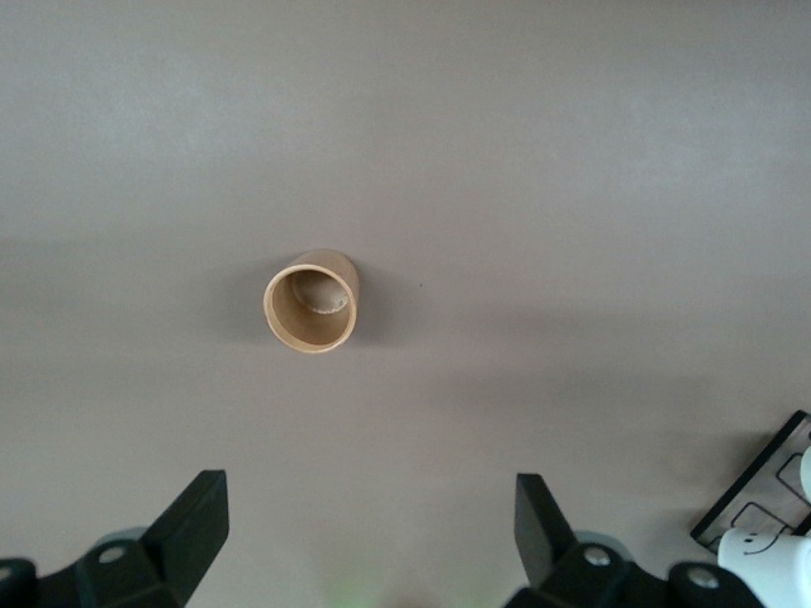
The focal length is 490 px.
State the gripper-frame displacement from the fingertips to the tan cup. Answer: 9.3 centimetres to the left, 2.4 centimetres up and 38.0 centimetres forward
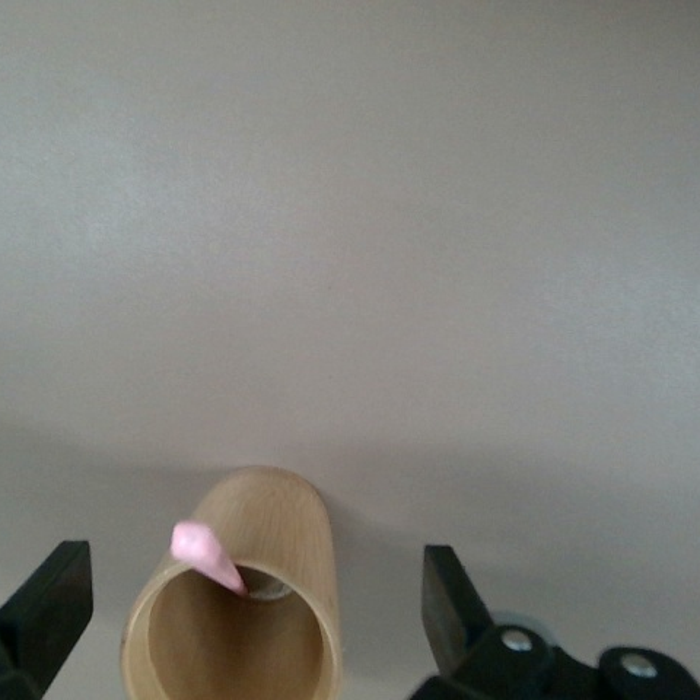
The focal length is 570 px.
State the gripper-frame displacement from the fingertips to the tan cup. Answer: 3.3 centimetres to the left, 7.9 centimetres down and 7.7 centimetres forward
